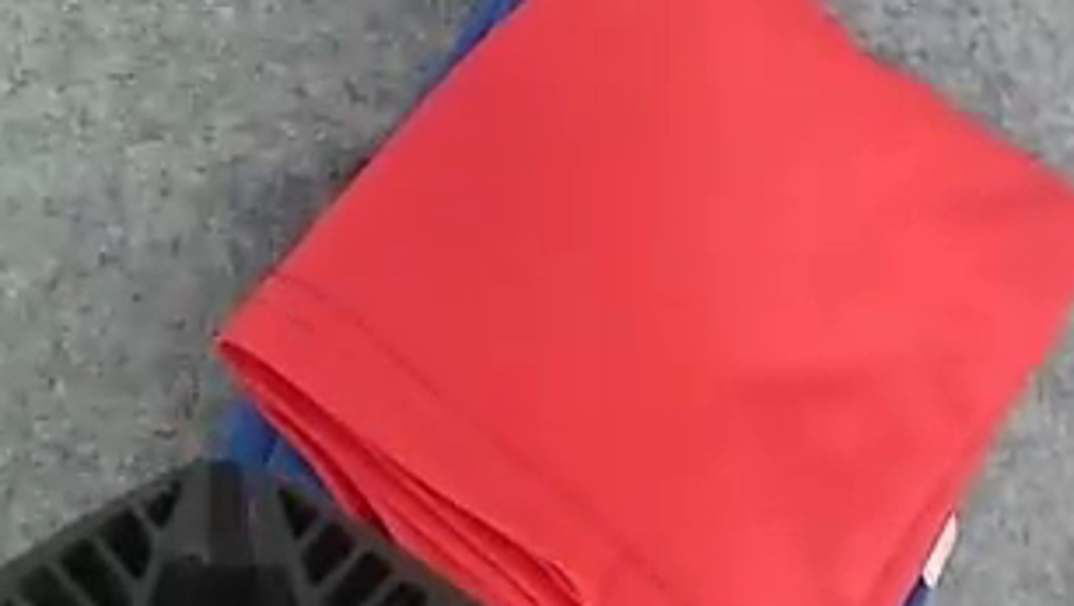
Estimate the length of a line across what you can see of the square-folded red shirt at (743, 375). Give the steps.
Real size ≈ 14.3 cm
Edges: (419, 108), (935, 533)
Size in the image = √((935 - 419)² + (533 - 108)²) = 668 px
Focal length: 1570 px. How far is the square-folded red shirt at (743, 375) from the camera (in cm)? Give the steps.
Distance = focal length × real size / size in the image = 1570 × 14.3 / 668 = 33.6 cm
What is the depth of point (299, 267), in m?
0.316
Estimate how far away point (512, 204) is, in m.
0.334
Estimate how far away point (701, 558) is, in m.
0.321
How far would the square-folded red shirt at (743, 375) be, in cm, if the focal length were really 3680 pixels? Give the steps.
Distance = focal length × real size / size in the image = 3680 × 14.3 / 668 = 78.8 cm
